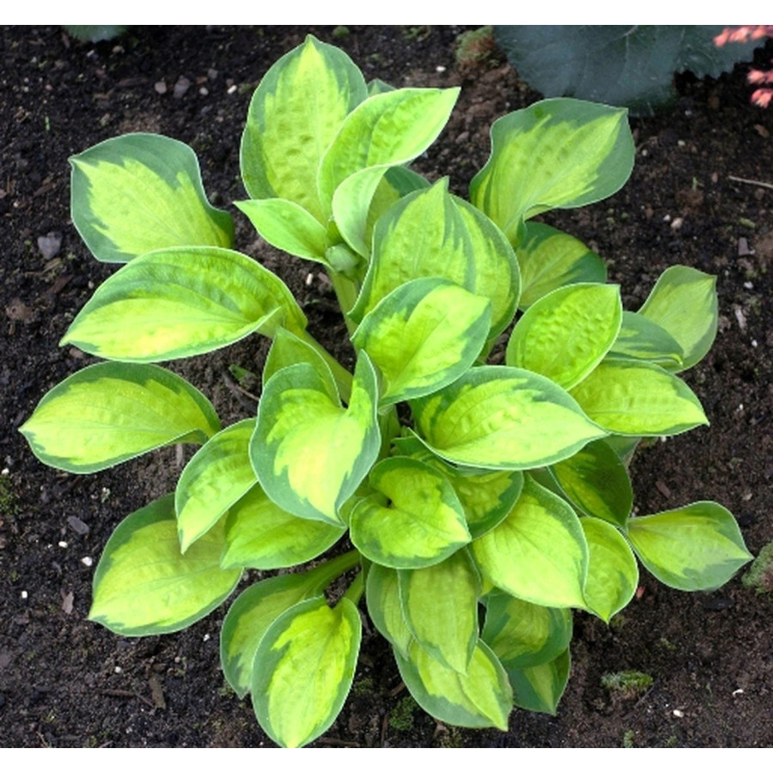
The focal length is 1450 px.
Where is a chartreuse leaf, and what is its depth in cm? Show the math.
Position in the image: (181, 307)
Edge pixels: (69, 325), (288, 289)
Size in pixels = √((288 − 69)² + (325 − 289)²) = 222 px
Physical size ≈ 9.1 cm
Distance = focal length × physical size ÷ size in pixels = 1450 × 9.1 ÷ 222 = 59.4 cm
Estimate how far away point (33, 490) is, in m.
0.762
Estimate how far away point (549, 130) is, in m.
0.665
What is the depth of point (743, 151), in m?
0.820
